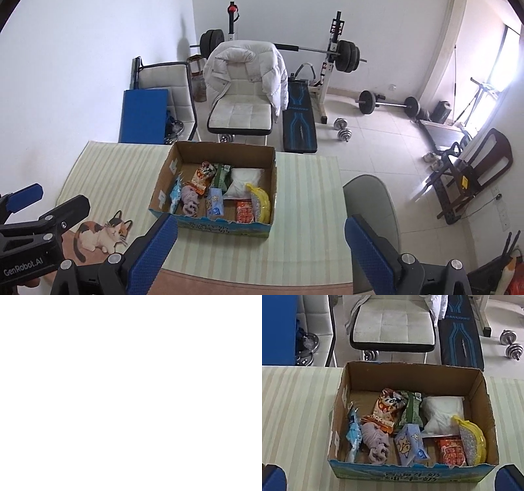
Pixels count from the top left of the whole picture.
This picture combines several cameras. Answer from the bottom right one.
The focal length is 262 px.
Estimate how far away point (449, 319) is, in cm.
182.2
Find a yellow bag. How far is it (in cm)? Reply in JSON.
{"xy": [470, 440], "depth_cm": 54.3}
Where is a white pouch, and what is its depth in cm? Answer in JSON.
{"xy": [442, 414], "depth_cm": 59.1}
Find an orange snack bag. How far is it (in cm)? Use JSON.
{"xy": [387, 414], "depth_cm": 61.2}
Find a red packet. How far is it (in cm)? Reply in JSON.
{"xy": [450, 452], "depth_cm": 55.7}
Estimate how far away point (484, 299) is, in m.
2.10
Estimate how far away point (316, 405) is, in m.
0.67
